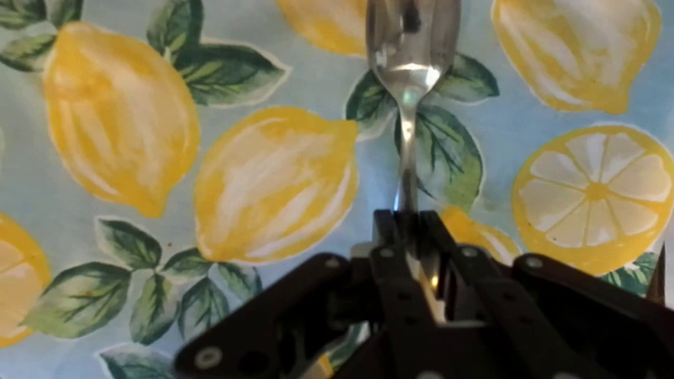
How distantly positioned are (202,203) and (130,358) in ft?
0.28

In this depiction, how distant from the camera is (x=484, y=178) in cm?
18.3

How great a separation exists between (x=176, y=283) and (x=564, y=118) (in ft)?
0.66

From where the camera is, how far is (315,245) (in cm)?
18.4

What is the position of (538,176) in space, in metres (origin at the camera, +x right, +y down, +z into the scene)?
(0.095, -0.007, 0.184)

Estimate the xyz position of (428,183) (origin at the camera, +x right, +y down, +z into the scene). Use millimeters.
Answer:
(42, -3, 183)

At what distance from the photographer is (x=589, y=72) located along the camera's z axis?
0.18 meters

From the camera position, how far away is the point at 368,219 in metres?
0.18

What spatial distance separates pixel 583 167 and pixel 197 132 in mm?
183

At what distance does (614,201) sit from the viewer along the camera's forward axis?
7.34 inches

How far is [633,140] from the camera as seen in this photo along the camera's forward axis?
0.18 metres

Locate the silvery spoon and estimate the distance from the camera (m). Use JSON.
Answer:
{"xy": [408, 121], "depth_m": 0.170}

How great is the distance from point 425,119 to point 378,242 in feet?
0.23

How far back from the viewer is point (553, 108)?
18.1cm

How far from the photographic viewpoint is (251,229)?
0.18 m
